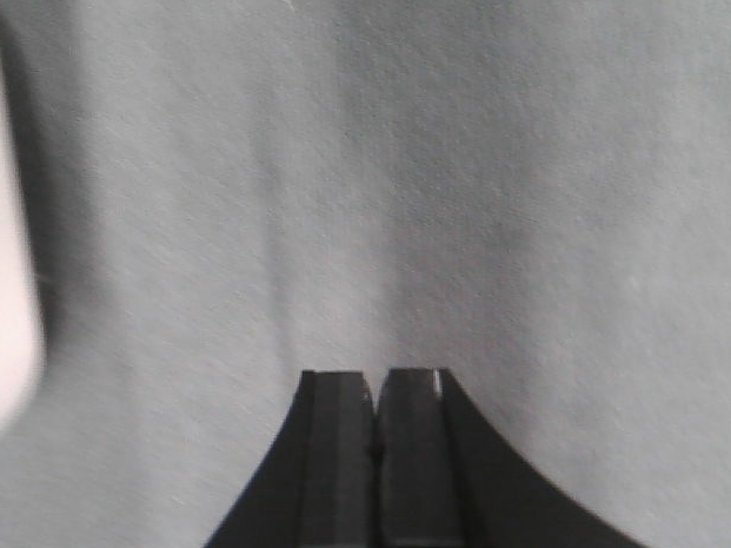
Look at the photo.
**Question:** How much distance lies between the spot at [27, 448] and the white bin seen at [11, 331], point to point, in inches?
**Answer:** Around 2.0 inches.

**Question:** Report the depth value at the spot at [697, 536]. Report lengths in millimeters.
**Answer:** Around 213 millimeters.

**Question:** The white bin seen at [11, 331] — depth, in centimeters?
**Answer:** Around 21.2 centimeters.

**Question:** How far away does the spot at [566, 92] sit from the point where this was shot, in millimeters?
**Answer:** Around 193 millimeters.

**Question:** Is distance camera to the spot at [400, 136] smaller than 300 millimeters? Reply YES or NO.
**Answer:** YES.

